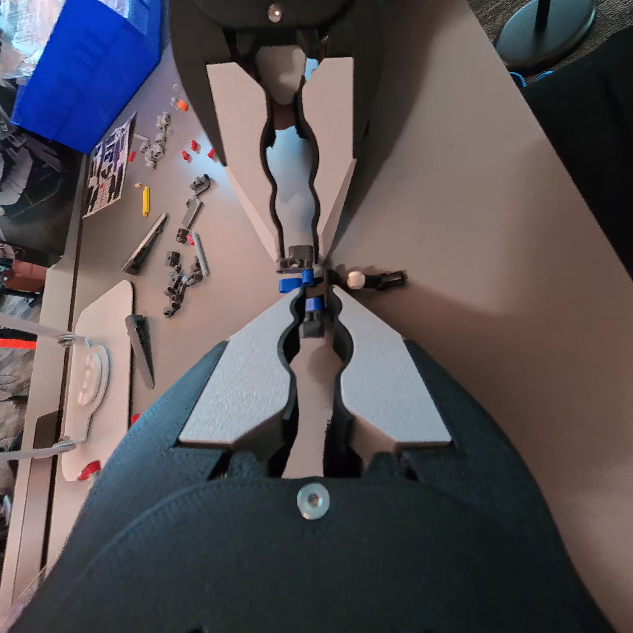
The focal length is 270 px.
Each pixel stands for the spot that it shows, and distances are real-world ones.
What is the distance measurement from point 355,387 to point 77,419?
41.9cm

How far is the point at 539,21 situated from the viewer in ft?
2.532

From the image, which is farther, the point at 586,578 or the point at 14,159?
the point at 14,159

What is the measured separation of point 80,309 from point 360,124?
486 mm

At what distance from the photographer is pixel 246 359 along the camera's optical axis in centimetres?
8.6

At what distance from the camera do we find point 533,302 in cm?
11.7

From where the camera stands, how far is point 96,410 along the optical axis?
0.318 metres

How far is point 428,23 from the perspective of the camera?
169mm

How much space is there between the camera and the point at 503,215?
0.129 metres

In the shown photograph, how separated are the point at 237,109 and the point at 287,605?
0.171 metres

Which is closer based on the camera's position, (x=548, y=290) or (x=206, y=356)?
(x=206, y=356)

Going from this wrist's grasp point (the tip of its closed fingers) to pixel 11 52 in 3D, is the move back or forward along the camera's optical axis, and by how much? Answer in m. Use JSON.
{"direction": "forward", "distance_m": 0.282}

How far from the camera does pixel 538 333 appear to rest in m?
0.115

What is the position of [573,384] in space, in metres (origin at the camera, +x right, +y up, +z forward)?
(0.102, -0.027, 0.106)

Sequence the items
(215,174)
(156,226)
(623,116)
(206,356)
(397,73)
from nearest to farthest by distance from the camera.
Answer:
(206,356), (623,116), (397,73), (215,174), (156,226)

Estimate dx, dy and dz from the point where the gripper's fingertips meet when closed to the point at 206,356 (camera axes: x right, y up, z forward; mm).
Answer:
(-36, -29, -64)

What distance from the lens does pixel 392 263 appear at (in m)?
0.155

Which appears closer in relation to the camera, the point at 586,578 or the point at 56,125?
the point at 586,578

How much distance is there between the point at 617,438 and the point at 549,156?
0.122 metres

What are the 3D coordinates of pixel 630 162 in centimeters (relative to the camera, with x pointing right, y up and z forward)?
(13.9, 6.9, 11.8)

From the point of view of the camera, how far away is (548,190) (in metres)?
0.121

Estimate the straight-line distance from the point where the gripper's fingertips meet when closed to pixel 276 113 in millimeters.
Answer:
115

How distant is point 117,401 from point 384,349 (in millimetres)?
331

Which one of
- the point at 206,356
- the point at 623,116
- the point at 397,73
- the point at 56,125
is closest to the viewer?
the point at 206,356

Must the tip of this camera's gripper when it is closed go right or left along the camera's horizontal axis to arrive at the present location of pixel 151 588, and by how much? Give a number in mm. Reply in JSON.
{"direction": "left", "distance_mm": 25}

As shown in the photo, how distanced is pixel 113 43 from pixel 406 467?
0.606 meters

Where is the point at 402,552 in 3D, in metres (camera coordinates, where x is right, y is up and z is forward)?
(0.014, -0.038, 0.043)
